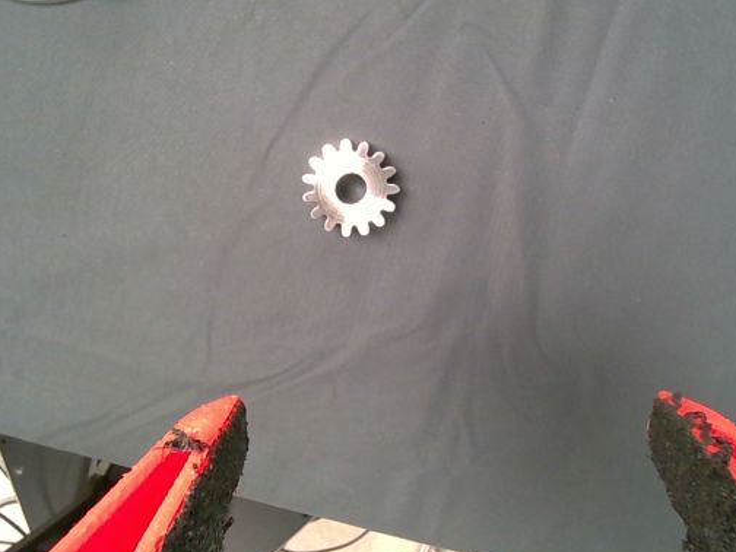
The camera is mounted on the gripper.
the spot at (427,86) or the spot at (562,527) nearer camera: the spot at (427,86)
